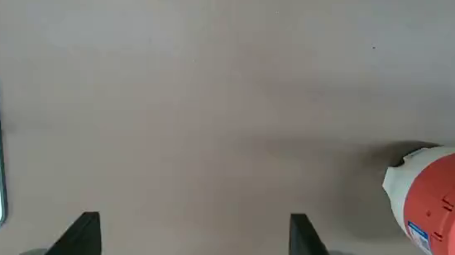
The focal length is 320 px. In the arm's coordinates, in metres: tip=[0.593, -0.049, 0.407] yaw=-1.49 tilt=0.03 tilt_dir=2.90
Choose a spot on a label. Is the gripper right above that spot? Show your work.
Label: at (419, 237)
Where the gripper would land: (215, 106)
Error right in the image ~ 0.295 m
Error up in the image ~ -0.173 m
Image right, in the arm's axes = (cos(yaw), sin(yaw)) = (cos(-1.49), sin(-1.49)) = (0.081, -0.997)
Image up, in the arm's axes = (-sin(yaw), cos(yaw)) = (0.997, 0.081)
Move = error right * image right + error up * image up = 0.295 * (0.081, -0.997) + (-0.173) * (0.997, 0.081) = (-0.149, -0.308) m
Goal = tip + move = (0.593, -0.049) + (-0.149, -0.308) = (0.444, -0.357) m
Length of the move = sqrt((-0.149)**2 + (-0.308)**2) = 0.342 m
Lined up (within 0.02 m)? 0.342 >= 0.02, so no
